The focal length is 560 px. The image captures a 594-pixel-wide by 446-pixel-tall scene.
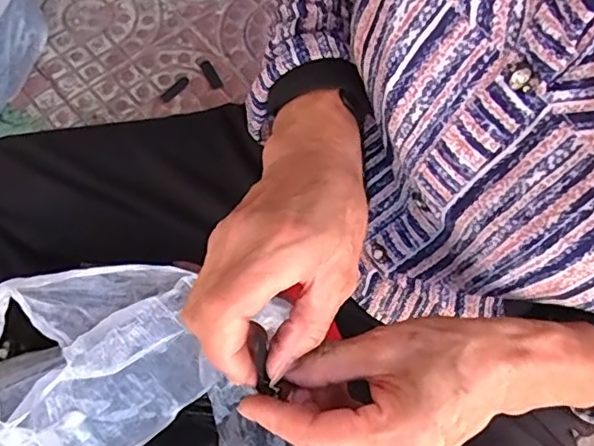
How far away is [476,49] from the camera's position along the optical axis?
0.230 meters

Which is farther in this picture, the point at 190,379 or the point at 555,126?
the point at 190,379

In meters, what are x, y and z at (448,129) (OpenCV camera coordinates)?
(0.068, -0.042, 0.252)

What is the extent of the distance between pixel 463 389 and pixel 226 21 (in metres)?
0.911

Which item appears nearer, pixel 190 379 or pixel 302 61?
pixel 302 61

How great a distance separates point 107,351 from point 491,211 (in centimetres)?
30.2

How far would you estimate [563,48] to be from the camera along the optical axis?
204mm

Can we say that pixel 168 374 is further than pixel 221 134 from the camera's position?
No

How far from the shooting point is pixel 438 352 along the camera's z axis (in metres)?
0.247

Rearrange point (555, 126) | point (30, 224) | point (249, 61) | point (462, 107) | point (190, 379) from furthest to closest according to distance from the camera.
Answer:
point (249, 61)
point (30, 224)
point (190, 379)
point (462, 107)
point (555, 126)

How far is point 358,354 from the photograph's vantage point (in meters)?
0.259

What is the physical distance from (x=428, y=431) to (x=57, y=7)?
1.035m

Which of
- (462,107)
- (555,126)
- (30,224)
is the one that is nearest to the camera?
(555,126)

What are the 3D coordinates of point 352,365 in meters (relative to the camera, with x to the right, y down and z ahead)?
(0.026, 0.066, 0.259)

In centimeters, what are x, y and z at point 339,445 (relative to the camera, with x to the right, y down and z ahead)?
(1.8, 9.3, 23.2)

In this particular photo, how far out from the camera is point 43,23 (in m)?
0.967

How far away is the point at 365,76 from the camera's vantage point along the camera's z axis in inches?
11.22

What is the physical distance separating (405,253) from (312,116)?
0.351ft

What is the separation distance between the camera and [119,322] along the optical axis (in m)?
0.428

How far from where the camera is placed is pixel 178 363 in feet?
1.444

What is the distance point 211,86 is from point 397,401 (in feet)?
2.638

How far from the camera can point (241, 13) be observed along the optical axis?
3.355 feet

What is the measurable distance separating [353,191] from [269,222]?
0.055 m
